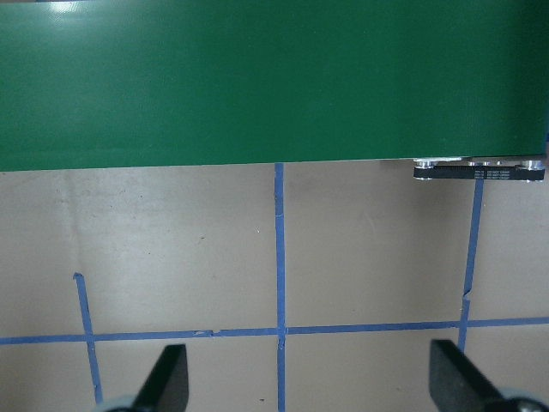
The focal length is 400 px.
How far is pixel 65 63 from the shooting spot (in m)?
0.37

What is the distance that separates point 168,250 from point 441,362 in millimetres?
397

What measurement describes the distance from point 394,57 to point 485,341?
393 millimetres

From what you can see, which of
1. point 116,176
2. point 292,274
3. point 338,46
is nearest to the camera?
point 338,46

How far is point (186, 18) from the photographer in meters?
0.36

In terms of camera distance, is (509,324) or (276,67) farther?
(509,324)

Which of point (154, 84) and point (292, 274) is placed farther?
point (292, 274)

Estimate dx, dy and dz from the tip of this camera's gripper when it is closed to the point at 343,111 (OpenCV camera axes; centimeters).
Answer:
(5.2, -14.8, 21.8)

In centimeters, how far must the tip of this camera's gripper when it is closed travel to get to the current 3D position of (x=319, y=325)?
37.1

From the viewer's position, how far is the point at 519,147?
393 millimetres

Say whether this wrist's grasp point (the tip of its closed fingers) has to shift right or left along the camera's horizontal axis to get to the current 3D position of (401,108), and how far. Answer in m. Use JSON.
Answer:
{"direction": "right", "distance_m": 0.107}

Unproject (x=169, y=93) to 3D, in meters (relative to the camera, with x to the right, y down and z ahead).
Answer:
(-0.100, -0.106, 0.374)

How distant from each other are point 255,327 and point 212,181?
197 millimetres

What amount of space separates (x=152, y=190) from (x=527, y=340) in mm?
524

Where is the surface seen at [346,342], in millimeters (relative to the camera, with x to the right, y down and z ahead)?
(93, 179, 523)

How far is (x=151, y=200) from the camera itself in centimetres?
46.8

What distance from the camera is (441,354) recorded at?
0.440ft

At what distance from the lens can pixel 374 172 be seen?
0.47 meters

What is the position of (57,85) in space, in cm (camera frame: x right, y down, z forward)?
(-20.4, -11.2, 37.0)

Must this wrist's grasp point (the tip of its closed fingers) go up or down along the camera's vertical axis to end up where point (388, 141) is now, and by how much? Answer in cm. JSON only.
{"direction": "up", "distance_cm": 12.0}

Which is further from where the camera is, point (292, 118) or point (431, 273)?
point (431, 273)

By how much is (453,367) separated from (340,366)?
0.44 m

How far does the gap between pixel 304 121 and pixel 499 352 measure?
419 millimetres

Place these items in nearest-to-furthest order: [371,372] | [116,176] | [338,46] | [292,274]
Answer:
[338,46], [116,176], [292,274], [371,372]

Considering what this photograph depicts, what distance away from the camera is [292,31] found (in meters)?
0.36

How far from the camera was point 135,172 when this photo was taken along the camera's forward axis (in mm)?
459

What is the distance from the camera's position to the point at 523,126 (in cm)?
38.8
